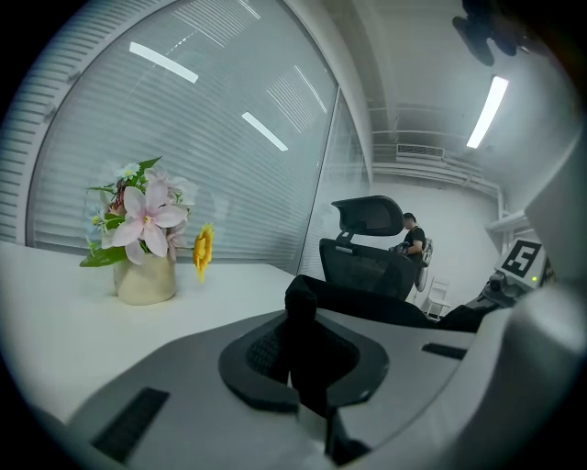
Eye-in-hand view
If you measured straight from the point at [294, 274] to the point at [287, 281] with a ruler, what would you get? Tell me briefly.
About 0.39 m.

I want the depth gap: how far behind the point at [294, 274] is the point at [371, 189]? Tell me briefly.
About 1.93 m further away.

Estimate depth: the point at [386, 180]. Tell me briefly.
Maybe 2.60 m.

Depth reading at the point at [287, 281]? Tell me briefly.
0.45 m or so.

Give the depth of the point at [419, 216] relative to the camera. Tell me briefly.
Roughly 2.17 m.

